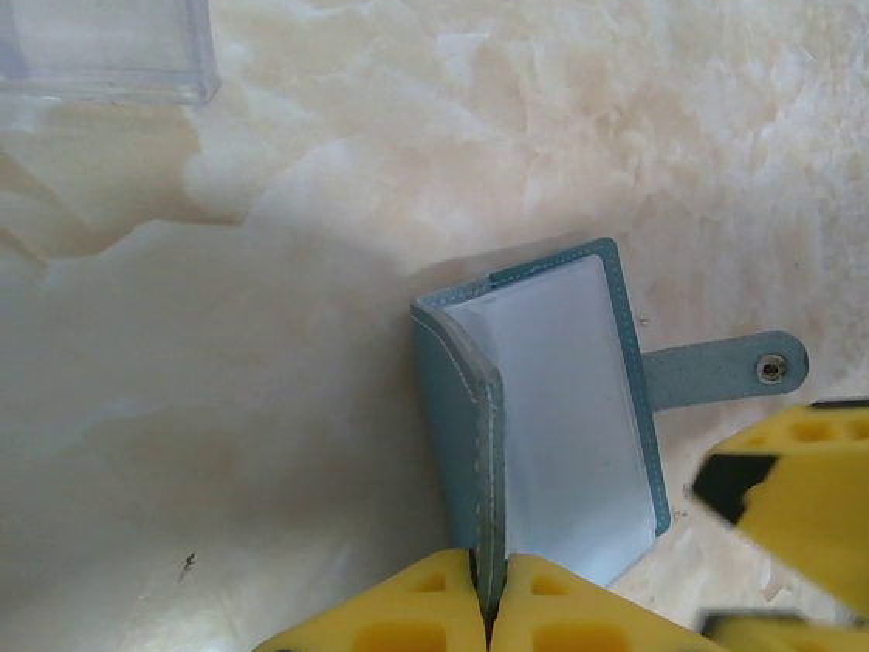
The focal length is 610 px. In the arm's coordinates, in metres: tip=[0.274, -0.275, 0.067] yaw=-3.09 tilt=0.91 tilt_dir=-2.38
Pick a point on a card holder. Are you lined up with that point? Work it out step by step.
Card holder: pixel (566, 408)
Where the gripper would land if lowered vertically: (320, 538)
Offset right in the image ≈ 0.061 m
Offset up in the image ≈ 0.029 m
Image right, in the arm's axes = (cos(yaw), sin(yaw)) = (cos(-3.09), sin(-3.09)) = (-0.999, -0.052)
Image up, in the arm's axes = (-sin(yaw), cos(yaw)) = (0.052, -0.999)
Move = offset right · image right + offset up · image up = 0.061 · (-0.999, -0.052) + 0.029 · (0.052, -0.999) = (-0.059, -0.032) m
Goal = tip + move = (0.274, -0.275) + (-0.059, -0.032) = (0.215, -0.307) m
Distance to move = √((-0.059)² + (-0.032)²) = 0.067 m
Lined up (within 0.02 m)? 0.067 ≥ 0.02, so no
